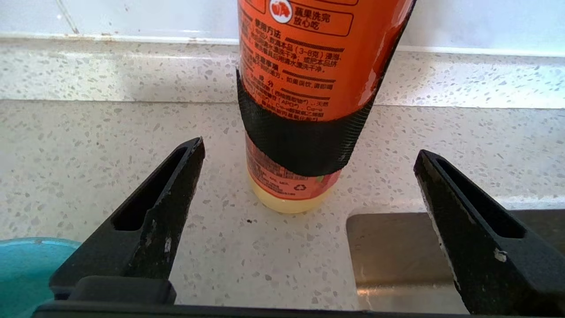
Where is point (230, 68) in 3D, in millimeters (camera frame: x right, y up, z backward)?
(-36, 66, -203)

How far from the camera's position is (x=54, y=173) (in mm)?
185

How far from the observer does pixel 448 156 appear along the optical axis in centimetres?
21.7

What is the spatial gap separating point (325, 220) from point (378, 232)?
60 millimetres

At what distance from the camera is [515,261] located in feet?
0.24

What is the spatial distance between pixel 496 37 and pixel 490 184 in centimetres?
10.7

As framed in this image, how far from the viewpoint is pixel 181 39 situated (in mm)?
199

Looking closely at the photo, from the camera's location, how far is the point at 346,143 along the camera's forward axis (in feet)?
0.40

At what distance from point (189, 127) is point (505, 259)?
19.6 cm

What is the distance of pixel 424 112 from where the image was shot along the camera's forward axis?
0.24m

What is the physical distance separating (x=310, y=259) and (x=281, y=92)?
0.11 m

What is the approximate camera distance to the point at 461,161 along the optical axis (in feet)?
0.70

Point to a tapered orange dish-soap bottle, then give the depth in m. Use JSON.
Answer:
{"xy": [308, 66], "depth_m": 0.086}

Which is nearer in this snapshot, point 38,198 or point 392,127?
point 38,198

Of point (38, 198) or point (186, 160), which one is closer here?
point (186, 160)

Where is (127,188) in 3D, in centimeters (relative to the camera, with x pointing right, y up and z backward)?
(-9.9, -1.7, -18.3)

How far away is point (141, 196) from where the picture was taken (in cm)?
9.4

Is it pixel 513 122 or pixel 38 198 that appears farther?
pixel 513 122
